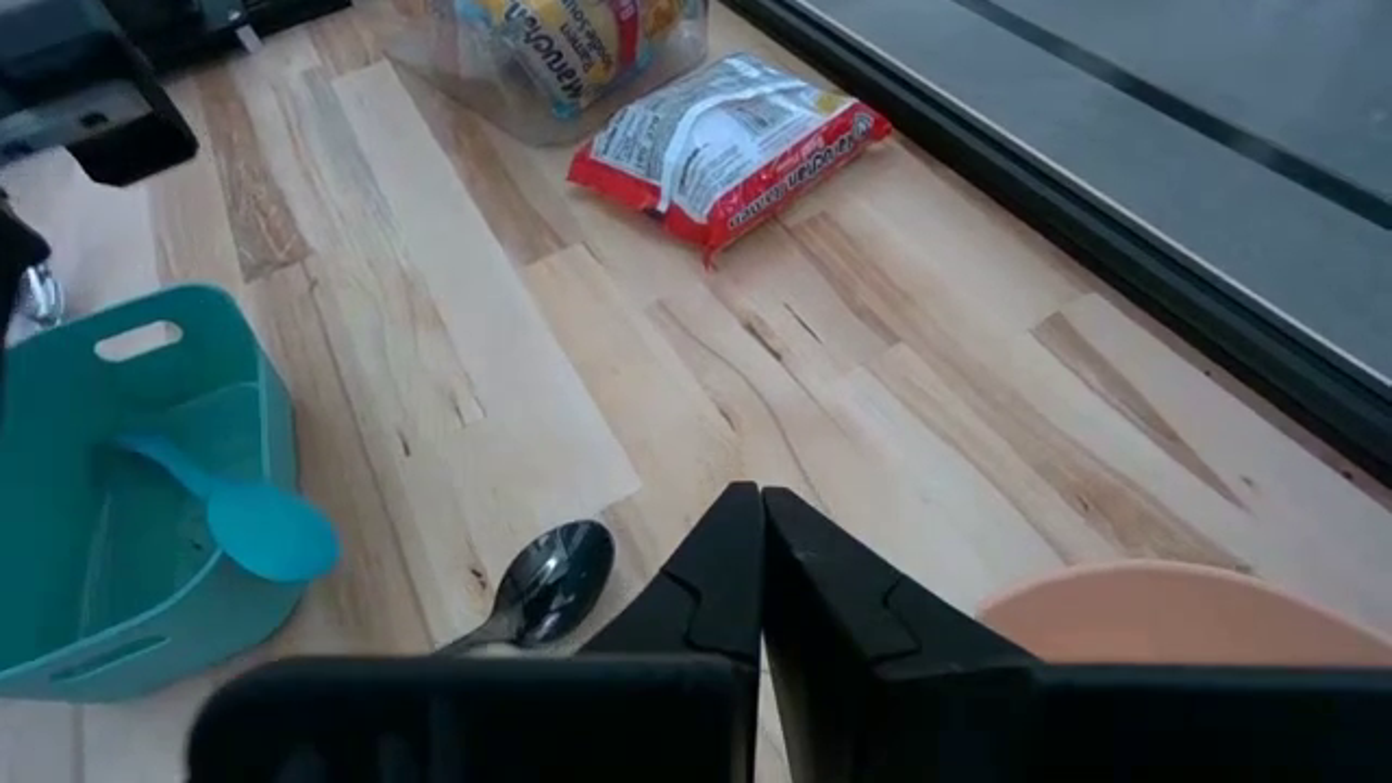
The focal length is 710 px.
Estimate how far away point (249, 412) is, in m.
0.33
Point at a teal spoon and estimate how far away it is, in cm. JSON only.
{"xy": [272, 531], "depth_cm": 22.8}
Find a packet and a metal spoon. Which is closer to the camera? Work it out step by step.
Packet: at (718, 148), depth ≈ 33.9 cm
Metal spoon: at (557, 573), depth ≈ 24.5 cm
Compare the depths: 24.5 < 33.9
Closer: metal spoon
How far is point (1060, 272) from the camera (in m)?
0.33
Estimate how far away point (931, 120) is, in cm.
37.7
